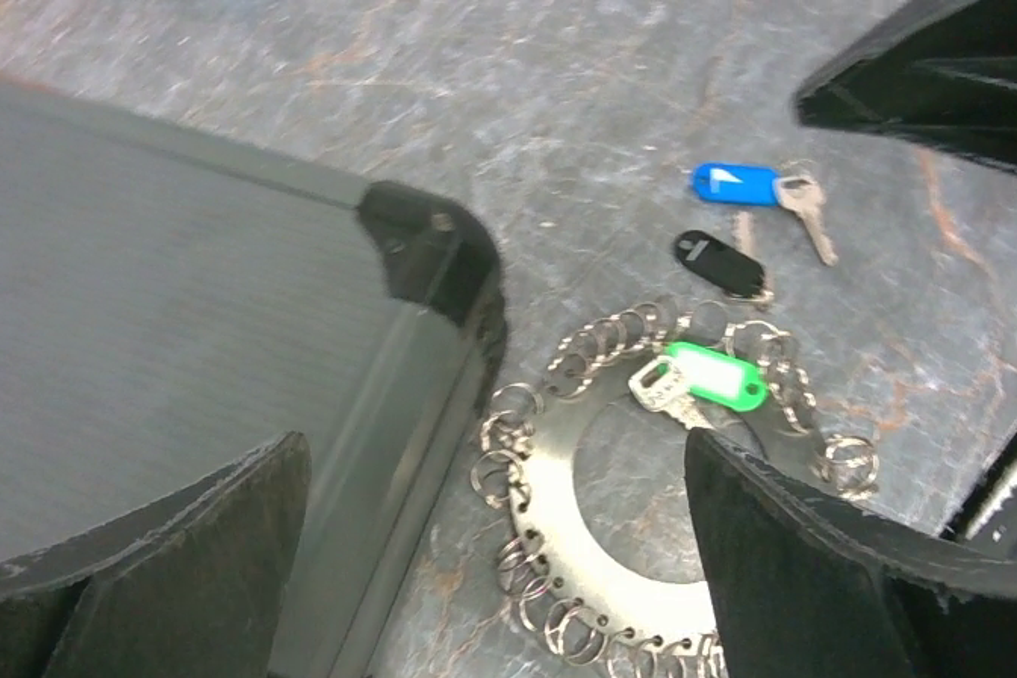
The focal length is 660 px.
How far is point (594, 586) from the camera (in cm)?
26.9
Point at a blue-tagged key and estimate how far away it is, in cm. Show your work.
Position in the image: (736, 183)
Opposite edges: (690, 179), (773, 188)
Apparent span = sqrt((773 - 690)^2 + (188 - 179)^2) = 83 px
True span ≈ 4.2 cm
Depth = focal length * true span / apparent span = 660 * 4.2 / 83 = 33.4 cm
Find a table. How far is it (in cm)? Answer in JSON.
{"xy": [609, 189], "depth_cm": 34.2}
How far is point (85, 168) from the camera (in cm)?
24.1
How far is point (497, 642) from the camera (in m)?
0.265
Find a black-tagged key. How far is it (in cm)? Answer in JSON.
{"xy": [718, 261], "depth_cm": 31.9}
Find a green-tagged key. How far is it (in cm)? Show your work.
Position in the image: (709, 374)
Opposite edges: (676, 364), (766, 394)
Apparent span = sqrt((766 - 676)^2 + (394 - 364)^2) = 95 px
True span ≈ 4.2 cm
Depth = focal length * true span / apparent span = 660 * 4.2 / 95 = 29.2 cm
